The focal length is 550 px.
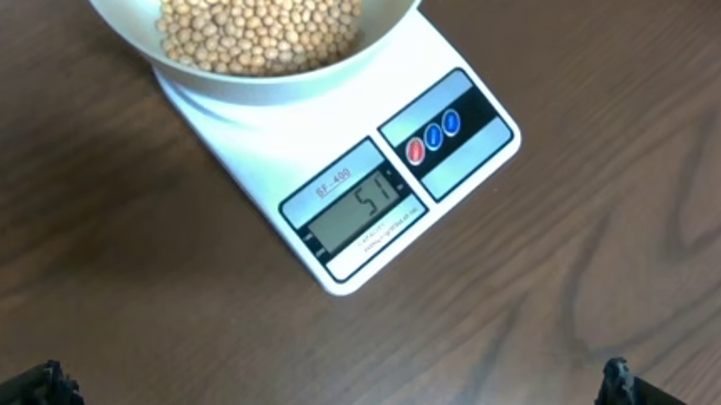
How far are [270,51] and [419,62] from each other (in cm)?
9.1

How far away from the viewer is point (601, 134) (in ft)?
1.157

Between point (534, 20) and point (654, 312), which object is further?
point (534, 20)

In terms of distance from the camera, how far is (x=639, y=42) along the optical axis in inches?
14.84

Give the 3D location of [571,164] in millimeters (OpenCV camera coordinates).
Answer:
(131, -23, 344)

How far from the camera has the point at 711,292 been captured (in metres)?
0.332

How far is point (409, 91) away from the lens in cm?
32.0

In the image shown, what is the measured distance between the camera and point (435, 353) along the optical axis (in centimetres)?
29.9

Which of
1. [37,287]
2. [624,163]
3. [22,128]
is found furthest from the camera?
[624,163]

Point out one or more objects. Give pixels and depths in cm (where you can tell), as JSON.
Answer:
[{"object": "scale", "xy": [372, 184], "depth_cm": 30.5}, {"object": "bowl", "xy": [121, 10]}]

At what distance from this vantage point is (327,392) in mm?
285

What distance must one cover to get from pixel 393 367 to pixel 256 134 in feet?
0.483

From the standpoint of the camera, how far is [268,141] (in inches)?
11.74

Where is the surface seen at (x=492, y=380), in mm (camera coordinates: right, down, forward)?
(72, 98, 299)

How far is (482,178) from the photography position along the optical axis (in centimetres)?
32.1

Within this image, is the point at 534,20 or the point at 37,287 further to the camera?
the point at 534,20

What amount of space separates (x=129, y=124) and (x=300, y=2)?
0.120 m
